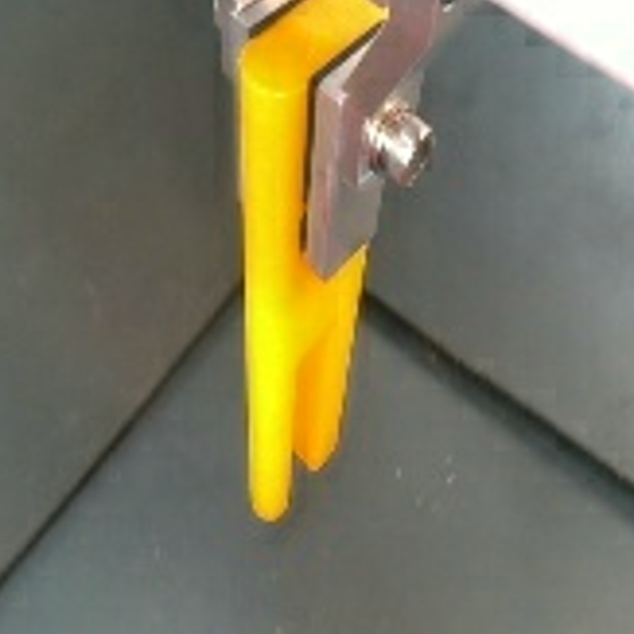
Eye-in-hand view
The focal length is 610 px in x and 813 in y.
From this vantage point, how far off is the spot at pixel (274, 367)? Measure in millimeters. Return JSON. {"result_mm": 183}
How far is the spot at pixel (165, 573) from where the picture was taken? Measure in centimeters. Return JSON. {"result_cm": 25.9}
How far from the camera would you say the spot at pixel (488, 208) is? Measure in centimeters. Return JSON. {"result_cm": 30.0}
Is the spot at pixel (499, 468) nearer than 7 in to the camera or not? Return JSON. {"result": false}
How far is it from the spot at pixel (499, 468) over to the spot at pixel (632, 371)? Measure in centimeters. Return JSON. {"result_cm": 6.4}
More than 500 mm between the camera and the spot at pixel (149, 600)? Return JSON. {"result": false}
